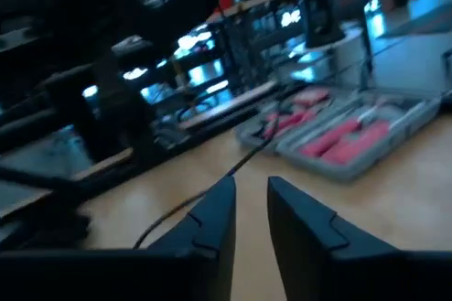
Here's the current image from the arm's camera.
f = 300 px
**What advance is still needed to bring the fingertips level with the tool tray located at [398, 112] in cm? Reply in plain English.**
Estimated 29.1 centimeters.

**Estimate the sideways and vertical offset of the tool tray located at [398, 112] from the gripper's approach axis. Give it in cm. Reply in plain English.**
The gripper should go 22.5 centimeters right and 5.3 centimeters down.

